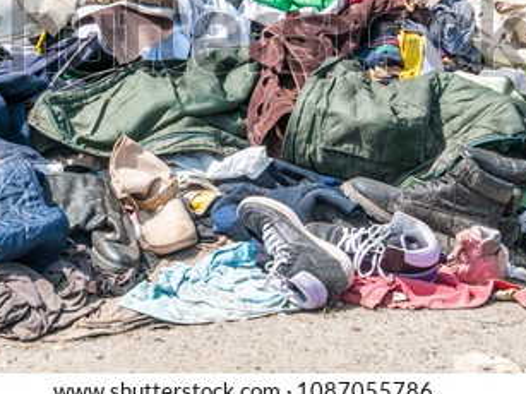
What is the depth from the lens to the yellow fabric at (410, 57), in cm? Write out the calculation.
Edge pixels: (409, 30), (409, 78)
Real span across the view ≈ 21.3 cm
Span in pixels = 78 - 30 = 48 px
Focal length ≈ 1150 px
Depth = focal length × real span / span in pixels = 1150 × 21.3 / 48 = 510.3 cm
